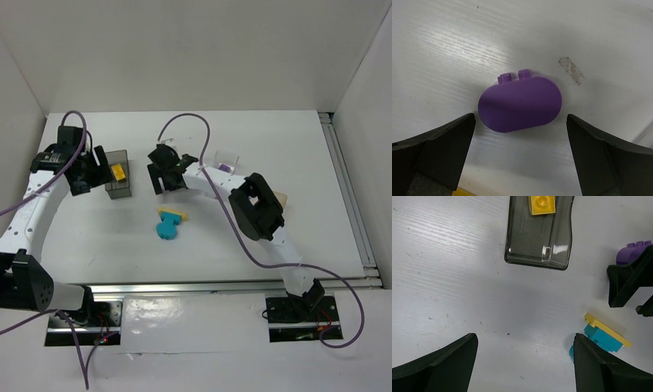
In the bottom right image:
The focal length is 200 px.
* **fingertip plane to the grey bin located at 517,251 (m):** 0.176
* **the grey bin located at 517,251 offset from gripper (L/R) (m):** left 0.010
